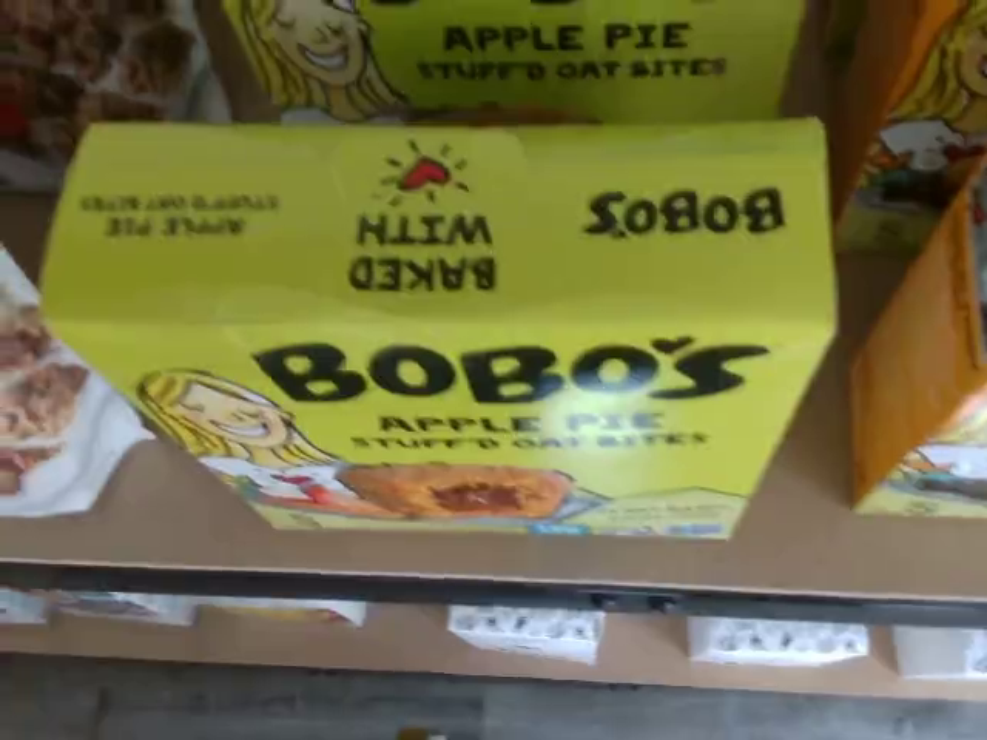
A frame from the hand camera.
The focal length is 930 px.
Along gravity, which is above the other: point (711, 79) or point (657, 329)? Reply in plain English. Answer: Point (657, 329) is higher.
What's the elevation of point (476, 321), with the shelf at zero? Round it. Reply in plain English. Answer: Its height is 6 inches.
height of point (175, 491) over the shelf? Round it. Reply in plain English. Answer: Its height is 0 inches.
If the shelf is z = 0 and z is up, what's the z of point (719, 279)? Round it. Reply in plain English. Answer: Its height is 6 inches.
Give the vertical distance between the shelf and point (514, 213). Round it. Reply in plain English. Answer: Its height is 6 inches.
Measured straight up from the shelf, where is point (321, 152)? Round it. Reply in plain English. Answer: Its height is 6 inches.
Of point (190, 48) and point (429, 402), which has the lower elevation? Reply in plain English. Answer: Point (190, 48) is lower.
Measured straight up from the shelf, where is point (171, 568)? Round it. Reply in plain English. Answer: It's 0 inches up.
